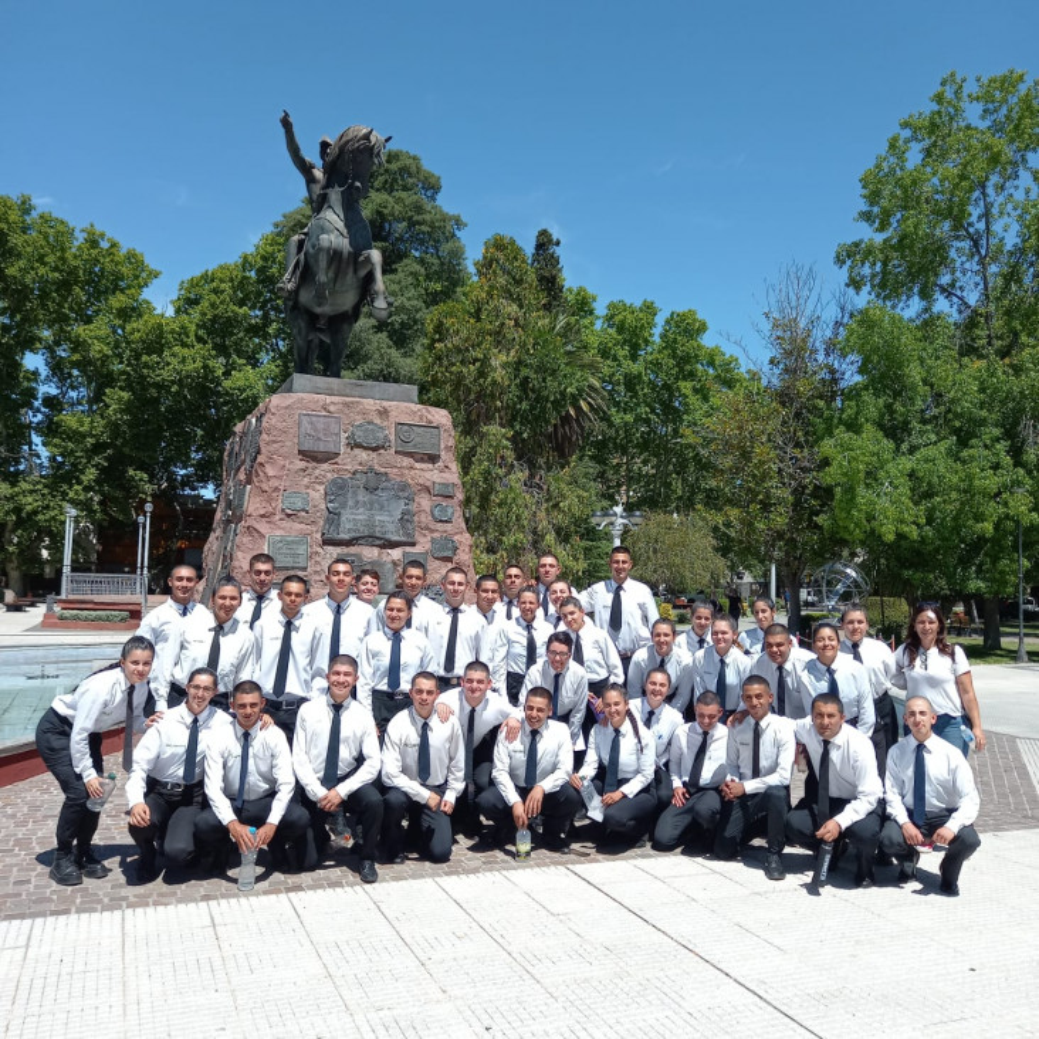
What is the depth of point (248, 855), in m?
4.801
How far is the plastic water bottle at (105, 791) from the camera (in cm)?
488.9
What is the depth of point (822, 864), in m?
5.023
